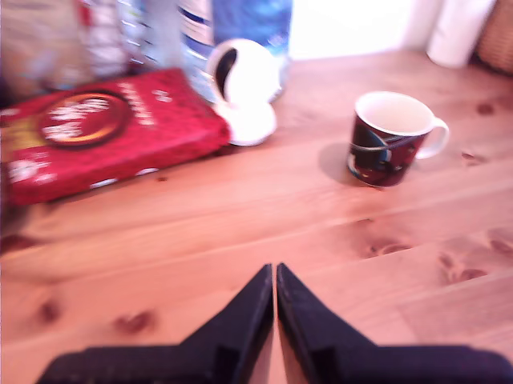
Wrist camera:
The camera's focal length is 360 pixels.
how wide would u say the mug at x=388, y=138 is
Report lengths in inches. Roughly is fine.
about 4 inches
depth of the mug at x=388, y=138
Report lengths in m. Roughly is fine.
about 0.36 metres
